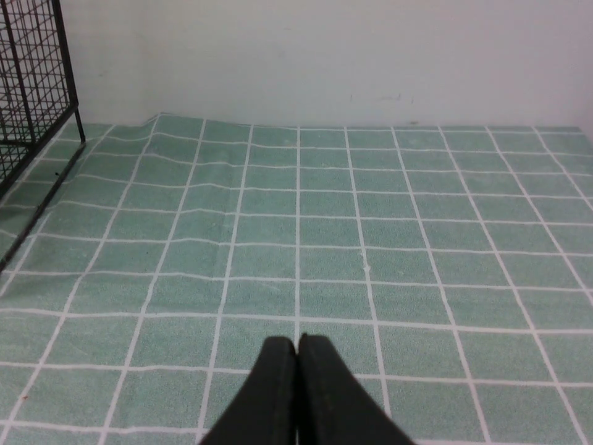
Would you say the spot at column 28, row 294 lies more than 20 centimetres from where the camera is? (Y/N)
Y
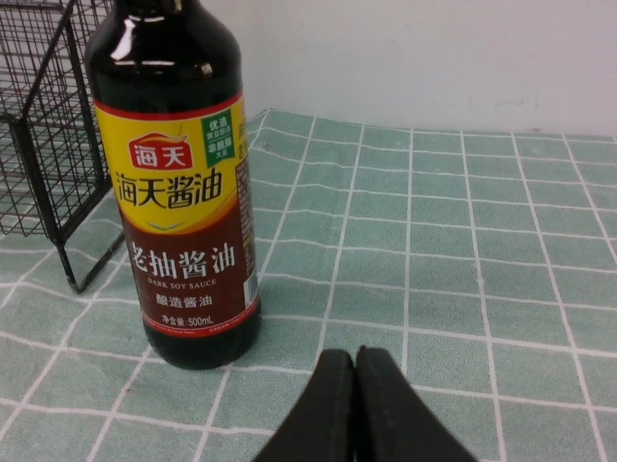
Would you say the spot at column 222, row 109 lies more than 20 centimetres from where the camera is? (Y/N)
Y
